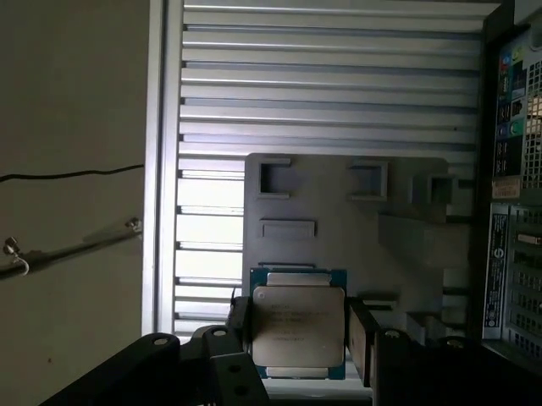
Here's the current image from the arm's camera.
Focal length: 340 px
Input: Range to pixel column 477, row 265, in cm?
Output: Roughly 35.1 cm
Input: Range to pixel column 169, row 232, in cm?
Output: Roughly 36.8 cm
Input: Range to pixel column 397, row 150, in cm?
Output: Roughly 36.0 cm
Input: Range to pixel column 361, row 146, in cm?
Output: Roughly 36.1 cm
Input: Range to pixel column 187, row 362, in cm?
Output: Roughly 10.6 cm
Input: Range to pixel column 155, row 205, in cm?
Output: Roughly 36.5 cm
